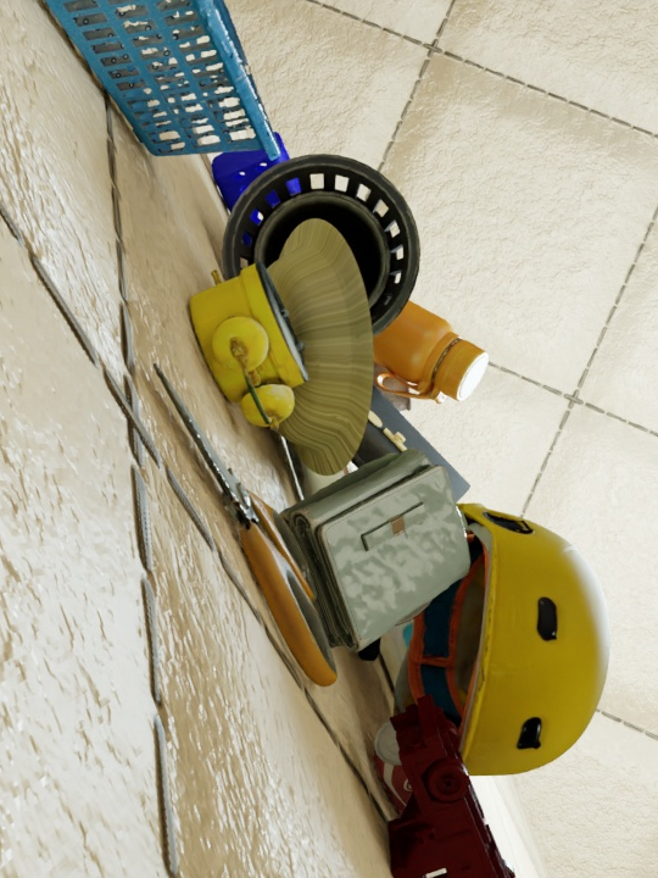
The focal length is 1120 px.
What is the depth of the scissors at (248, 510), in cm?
57.2
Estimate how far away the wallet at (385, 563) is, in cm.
72.9
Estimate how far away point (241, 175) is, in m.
1.17
